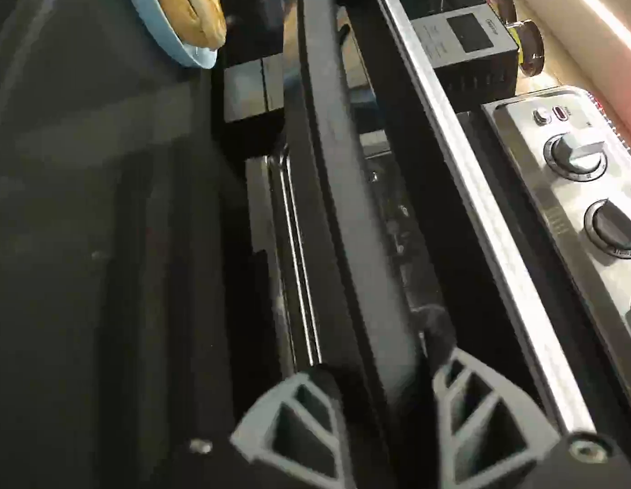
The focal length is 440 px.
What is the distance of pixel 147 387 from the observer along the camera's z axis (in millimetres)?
216

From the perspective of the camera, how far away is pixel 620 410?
9.12 inches

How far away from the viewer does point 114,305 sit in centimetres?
21.0

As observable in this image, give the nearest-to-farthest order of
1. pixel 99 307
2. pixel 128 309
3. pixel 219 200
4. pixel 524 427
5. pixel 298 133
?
pixel 524 427 < pixel 298 133 < pixel 99 307 < pixel 128 309 < pixel 219 200

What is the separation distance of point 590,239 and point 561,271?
32 millimetres

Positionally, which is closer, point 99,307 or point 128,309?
point 99,307

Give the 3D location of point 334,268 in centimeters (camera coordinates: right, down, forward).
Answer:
(0.4, 0.6, 11.9)

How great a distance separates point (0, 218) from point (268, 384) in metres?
0.20

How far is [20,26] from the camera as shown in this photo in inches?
7.27

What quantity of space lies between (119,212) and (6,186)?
2.97 inches

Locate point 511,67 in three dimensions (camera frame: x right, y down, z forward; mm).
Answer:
(184, -173, 392)

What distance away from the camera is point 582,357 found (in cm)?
25.4

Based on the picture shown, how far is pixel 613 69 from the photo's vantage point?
0.73 meters

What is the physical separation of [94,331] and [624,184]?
35.4 cm

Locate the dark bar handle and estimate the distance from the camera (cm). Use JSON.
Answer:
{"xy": [341, 189], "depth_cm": 13.3}

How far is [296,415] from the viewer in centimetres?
9.0

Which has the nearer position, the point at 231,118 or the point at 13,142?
the point at 13,142

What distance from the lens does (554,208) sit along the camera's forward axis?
0.30m
